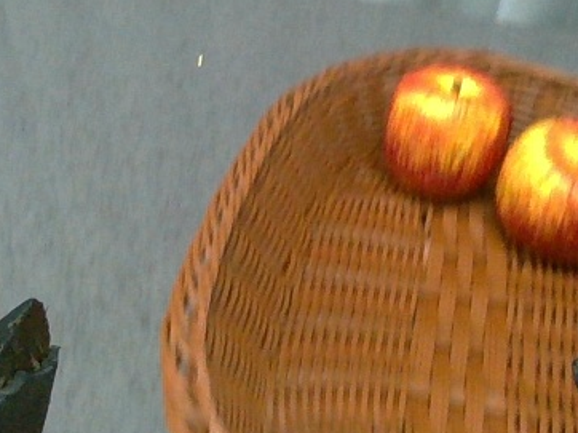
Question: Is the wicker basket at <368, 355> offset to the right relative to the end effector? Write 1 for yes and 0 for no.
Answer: 1

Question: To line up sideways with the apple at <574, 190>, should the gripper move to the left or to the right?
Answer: Right

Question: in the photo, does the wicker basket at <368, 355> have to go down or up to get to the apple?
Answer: Up

